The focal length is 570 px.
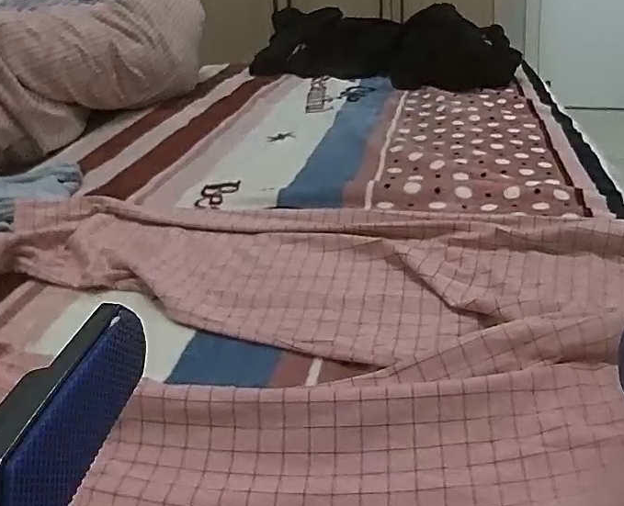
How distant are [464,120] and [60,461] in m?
0.915

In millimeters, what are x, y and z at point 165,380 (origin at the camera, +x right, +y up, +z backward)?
(-111, -99, -414)

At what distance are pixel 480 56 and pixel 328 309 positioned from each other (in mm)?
801

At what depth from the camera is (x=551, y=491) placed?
0.932ft

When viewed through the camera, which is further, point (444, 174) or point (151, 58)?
point (151, 58)

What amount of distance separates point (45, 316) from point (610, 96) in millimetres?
2913

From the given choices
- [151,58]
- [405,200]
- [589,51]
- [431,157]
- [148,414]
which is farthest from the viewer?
[589,51]

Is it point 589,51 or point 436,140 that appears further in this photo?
point 589,51

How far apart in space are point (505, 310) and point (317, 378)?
150 mm

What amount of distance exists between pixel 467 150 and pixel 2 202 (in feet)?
2.138

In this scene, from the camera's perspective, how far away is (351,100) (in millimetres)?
1068

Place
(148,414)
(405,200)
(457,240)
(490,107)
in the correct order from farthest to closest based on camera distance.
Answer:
(490,107) > (405,200) > (457,240) > (148,414)

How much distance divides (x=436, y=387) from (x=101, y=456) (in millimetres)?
223

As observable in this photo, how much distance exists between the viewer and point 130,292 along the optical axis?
52.9cm

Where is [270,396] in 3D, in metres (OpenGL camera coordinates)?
(-0.028, -0.093, -0.358)

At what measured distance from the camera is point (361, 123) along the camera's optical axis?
948mm

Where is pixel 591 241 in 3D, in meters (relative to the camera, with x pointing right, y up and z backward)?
(0.260, 0.003, -0.485)

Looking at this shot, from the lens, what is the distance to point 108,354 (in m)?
0.102

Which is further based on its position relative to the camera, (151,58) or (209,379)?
(151,58)

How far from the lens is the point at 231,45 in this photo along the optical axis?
2245 mm

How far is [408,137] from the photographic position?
86.9cm

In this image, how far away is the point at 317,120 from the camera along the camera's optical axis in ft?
3.206

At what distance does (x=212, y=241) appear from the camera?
0.610 m
